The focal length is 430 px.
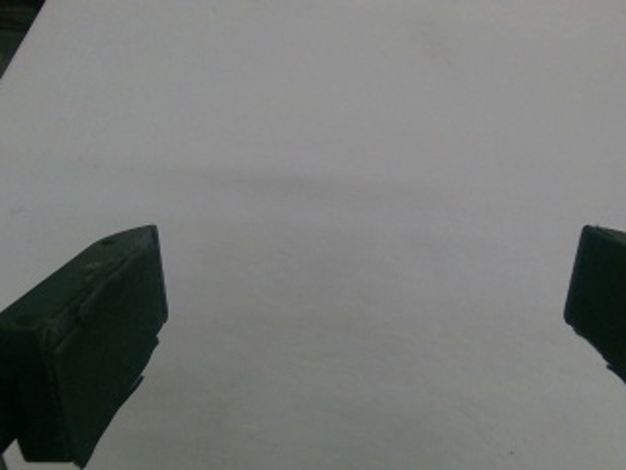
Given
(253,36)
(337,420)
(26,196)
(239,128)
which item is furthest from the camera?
(253,36)

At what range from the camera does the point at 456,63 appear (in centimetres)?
25.1

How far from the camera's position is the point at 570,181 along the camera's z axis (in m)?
0.206

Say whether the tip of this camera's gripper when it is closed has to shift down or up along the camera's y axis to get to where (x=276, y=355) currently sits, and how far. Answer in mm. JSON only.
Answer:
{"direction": "down", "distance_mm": 36}

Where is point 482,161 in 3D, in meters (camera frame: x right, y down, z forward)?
(0.082, -0.036, 0.204)

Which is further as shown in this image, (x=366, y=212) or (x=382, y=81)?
(x=382, y=81)

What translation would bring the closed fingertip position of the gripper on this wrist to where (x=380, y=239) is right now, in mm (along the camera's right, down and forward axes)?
(15, 0, 57)

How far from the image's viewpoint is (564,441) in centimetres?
13.3

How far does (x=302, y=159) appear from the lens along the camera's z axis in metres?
0.187

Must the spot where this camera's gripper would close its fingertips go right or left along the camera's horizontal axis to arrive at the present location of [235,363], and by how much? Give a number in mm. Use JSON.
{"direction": "left", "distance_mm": 36}

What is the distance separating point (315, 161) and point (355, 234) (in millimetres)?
41

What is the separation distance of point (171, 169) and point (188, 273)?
49 mm

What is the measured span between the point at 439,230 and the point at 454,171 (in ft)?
0.125

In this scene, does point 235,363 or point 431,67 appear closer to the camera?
point 235,363

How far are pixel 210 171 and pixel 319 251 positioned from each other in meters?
0.057

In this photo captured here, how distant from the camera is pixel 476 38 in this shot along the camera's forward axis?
27.2 centimetres

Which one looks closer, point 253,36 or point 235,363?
point 235,363

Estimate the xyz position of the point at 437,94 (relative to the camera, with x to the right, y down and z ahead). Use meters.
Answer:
(0.068, -0.076, 0.230)

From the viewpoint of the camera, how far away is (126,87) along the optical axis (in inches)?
7.78

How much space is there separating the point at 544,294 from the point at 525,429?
5.5 centimetres

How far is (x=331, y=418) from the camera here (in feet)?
0.418

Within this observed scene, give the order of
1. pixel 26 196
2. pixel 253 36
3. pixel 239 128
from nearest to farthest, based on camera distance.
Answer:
pixel 26 196 → pixel 239 128 → pixel 253 36

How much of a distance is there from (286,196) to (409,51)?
0.139m

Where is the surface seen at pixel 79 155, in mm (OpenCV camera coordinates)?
(-93, -32, 170)

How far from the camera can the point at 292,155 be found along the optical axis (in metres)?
0.188

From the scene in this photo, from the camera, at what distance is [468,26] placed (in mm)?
279

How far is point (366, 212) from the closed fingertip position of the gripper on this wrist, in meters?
0.066
